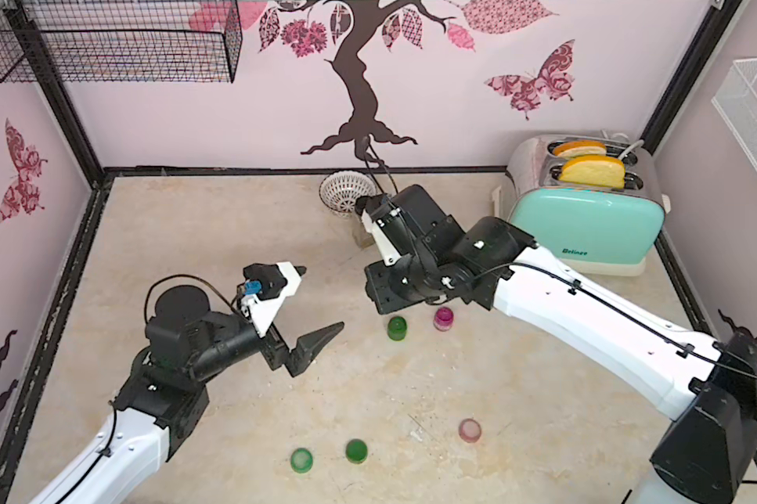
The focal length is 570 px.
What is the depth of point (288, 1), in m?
0.990
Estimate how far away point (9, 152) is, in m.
0.969
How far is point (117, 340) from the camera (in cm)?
98.7
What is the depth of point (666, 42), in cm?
105.3
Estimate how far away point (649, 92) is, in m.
1.139
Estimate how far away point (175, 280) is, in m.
1.063
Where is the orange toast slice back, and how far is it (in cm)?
(573, 148), 98.7 cm
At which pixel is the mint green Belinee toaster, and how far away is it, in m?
(592, 203), 0.970 m
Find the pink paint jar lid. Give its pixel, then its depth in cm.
(470, 430), 87.7 cm
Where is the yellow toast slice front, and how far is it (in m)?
(601, 171), 0.953 m
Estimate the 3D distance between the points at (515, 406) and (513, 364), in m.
0.072
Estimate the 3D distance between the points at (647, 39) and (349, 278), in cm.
71.1
